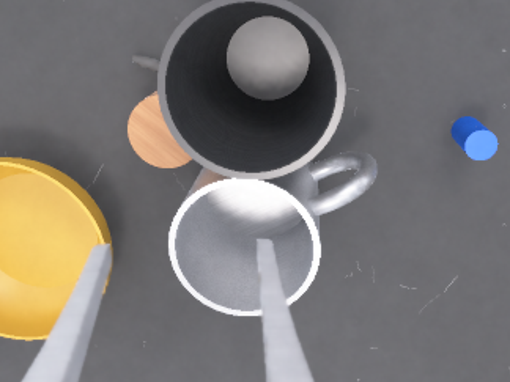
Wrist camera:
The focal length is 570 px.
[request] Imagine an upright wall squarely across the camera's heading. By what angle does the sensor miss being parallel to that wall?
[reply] 69°
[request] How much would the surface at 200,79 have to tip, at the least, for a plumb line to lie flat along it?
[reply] 7°
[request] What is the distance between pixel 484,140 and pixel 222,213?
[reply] 0.161 m
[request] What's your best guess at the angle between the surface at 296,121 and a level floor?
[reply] 83°
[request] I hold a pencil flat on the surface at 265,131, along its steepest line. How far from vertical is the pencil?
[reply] 7°
